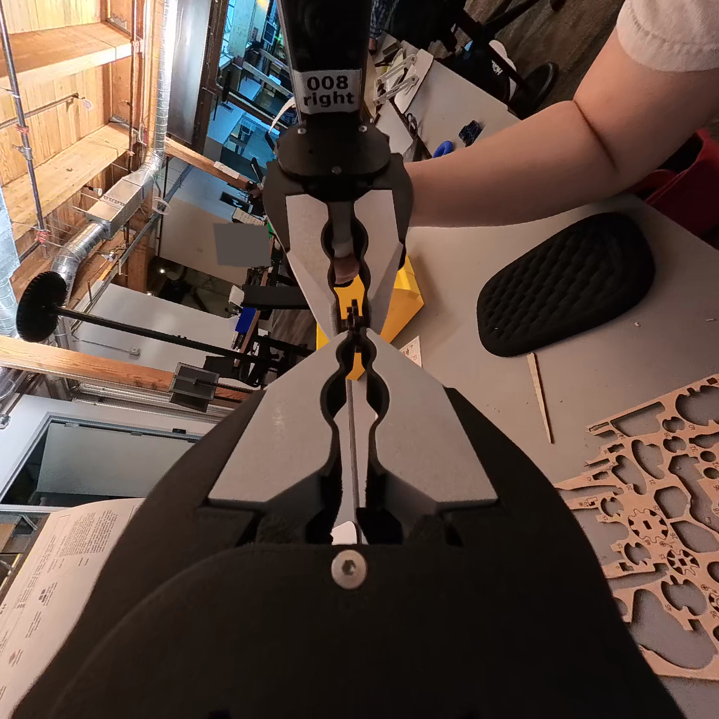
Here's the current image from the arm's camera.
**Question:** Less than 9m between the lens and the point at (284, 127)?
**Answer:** yes

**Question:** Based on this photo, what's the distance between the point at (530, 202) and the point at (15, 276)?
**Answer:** 5.63m

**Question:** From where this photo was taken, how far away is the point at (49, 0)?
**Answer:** 3.13m

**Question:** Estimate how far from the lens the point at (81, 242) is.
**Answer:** 3.62m

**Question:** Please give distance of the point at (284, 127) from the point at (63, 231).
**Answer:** 3.49m

